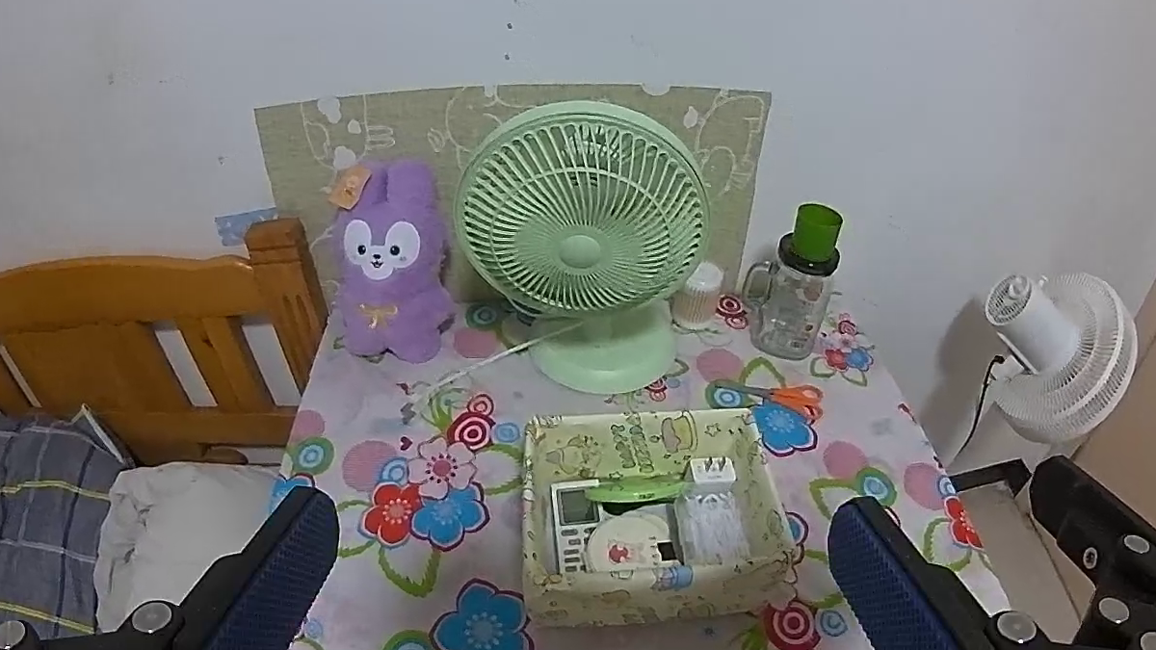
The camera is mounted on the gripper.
Q1. With the gripper opened to 40 centimeters, will the green desk fan located at (580, 208) fit between the fingers? Answer yes or no.
A1. yes

Q2. Determine the length of the purple plush rabbit located at (392, 299). I need it in cm. Number only.
A2. 22.5

Q3. Estimate how far the pale green patterned box located at (564, 447) lies from the green desk fan located at (580, 208) in the physical scene. I need it in cm. Number only.
A3. 20.5

